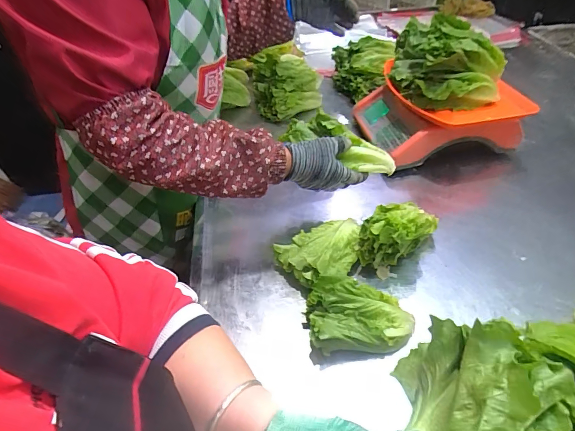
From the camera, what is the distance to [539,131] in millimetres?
852

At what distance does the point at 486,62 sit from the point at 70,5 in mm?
690

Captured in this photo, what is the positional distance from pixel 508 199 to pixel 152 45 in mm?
679

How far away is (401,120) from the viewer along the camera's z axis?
2.621 ft

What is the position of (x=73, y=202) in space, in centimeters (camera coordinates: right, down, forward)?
(-37.3, -2.3, 63.4)

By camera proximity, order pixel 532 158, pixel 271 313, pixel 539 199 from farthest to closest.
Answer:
1. pixel 532 158
2. pixel 539 199
3. pixel 271 313

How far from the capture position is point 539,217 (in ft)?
2.24

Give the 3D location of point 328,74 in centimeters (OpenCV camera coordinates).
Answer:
(12.6, -43.1, 111.2)

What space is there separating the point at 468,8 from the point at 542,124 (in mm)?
781

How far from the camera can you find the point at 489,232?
2.178 ft

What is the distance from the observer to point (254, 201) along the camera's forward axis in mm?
731

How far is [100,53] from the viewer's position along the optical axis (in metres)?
0.40

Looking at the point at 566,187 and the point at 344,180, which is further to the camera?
the point at 566,187

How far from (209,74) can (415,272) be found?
45.2 cm

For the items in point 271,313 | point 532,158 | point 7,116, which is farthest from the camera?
point 7,116

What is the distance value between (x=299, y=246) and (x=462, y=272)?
0.878 ft

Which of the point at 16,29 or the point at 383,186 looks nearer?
the point at 16,29

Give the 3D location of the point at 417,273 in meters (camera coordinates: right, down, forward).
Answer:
(0.207, 0.093, 0.583)

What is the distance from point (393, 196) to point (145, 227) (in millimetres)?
485

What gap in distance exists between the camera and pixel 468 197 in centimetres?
72.1

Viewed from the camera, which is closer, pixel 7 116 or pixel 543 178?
pixel 543 178

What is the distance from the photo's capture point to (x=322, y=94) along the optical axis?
975 millimetres

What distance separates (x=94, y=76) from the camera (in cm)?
41.3
